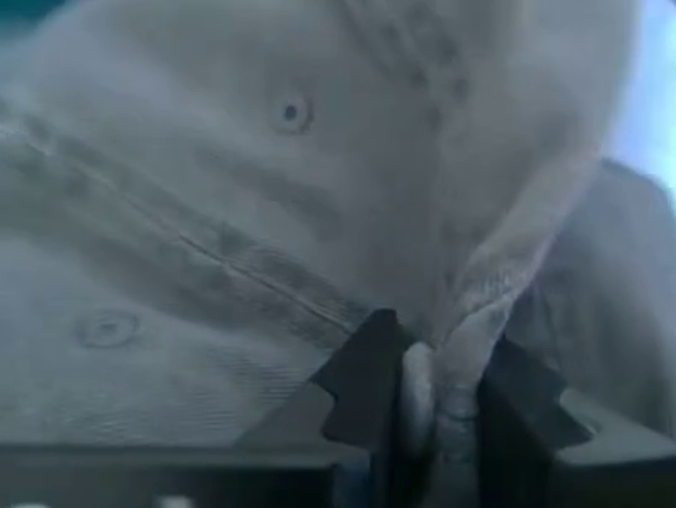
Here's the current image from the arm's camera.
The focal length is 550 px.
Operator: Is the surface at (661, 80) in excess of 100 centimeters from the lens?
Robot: Yes.
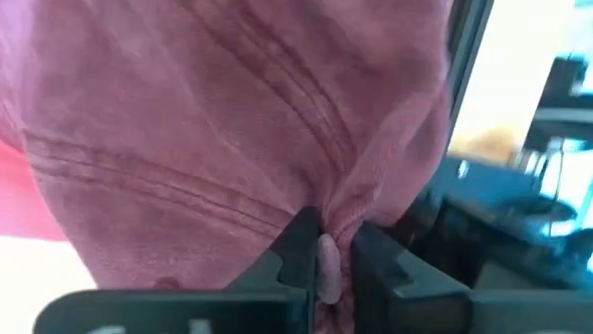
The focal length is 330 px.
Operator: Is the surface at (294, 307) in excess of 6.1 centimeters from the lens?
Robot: No.
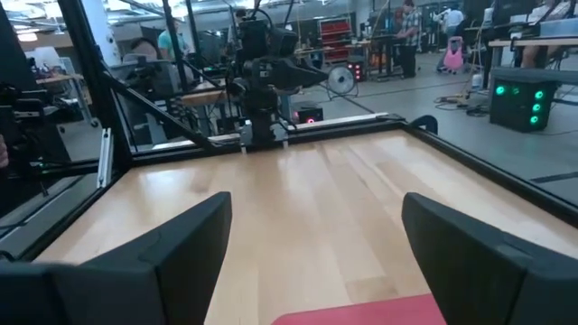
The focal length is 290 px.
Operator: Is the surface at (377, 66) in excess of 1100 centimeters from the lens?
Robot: No.
